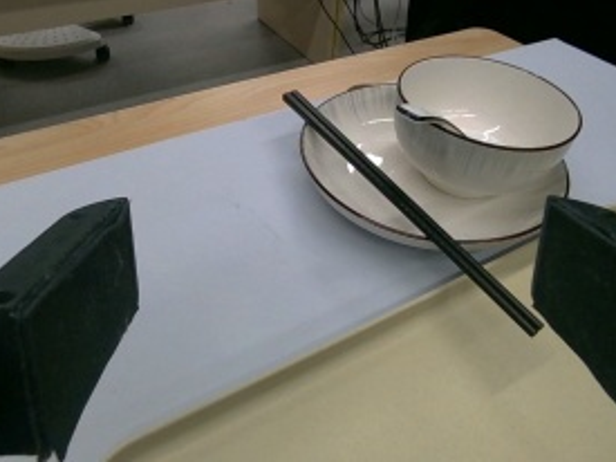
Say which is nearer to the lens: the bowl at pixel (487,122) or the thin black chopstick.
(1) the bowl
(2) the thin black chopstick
2

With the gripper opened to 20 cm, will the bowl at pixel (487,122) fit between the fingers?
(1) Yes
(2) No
1

